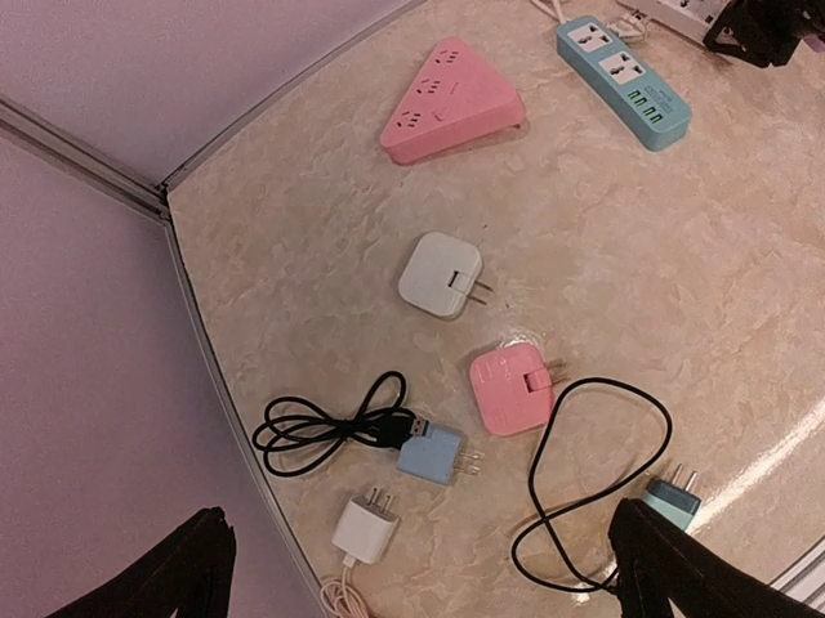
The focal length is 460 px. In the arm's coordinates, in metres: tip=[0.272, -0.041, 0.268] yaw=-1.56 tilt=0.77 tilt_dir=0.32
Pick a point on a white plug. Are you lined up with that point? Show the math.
White plug: pixel (442, 271)
Going straight down, the gripper lands at: (516, 460)
Gap right in the image ≈ -0.049 m
Gap up in the image ≈ 0.155 m
Image right, in the arm's axes = (cos(yaw), sin(yaw)) = (cos(-1.56), sin(-1.56)) = (0.011, -1.000)
Image up, in the arm's axes = (-sin(yaw), cos(yaw)) = (1.000, 0.011)
Move = gap right * image right + gap up * image up = -0.049 * (0.011, -1.000) + 0.155 * (1.000, 0.011) = (0.154, 0.051) m
Goal = tip + move = (0.272, -0.041) + (0.154, 0.051) = (0.426, 0.010) m
Distance to move = sqrt(0.154^2 + 0.051^2) = 0.162 m
Lined up (within 0.02 m)? 0.162 >= 0.02, so no
